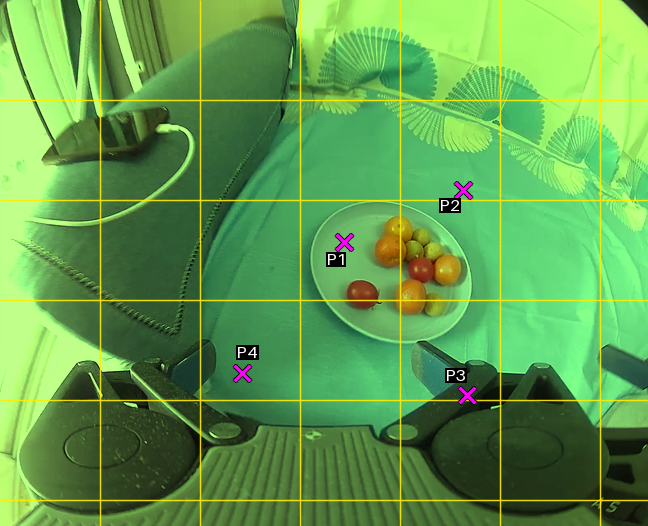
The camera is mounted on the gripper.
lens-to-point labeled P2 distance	18 in.
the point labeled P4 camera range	11 in.
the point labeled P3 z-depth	3 in.
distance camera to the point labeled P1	14 in.
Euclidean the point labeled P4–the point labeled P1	8 in.
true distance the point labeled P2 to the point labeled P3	18 in.
